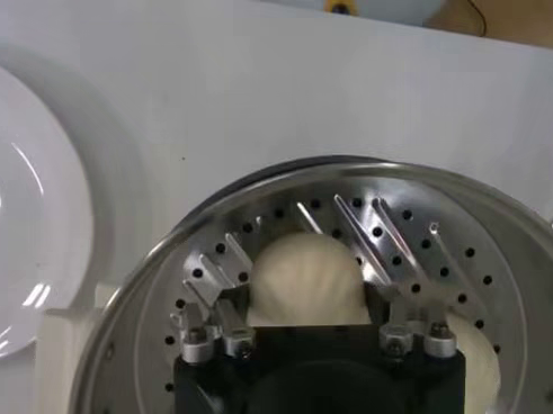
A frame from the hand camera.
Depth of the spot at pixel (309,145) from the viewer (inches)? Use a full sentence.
Relative to the camera, the spot at pixel (309,145) sits at a depth of 15 in.
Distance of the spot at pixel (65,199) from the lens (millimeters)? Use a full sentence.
The camera is separated from the spot at pixel (65,199) by 380 mm.
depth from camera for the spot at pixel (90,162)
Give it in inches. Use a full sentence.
The range from the camera to the spot at pixel (90,162) is 15 in.
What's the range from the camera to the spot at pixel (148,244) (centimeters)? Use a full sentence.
From the viewpoint of this photo, the spot at pixel (148,244) is 40 cm away.
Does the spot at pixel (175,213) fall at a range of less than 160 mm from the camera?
No.
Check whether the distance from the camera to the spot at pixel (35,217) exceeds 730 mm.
No.
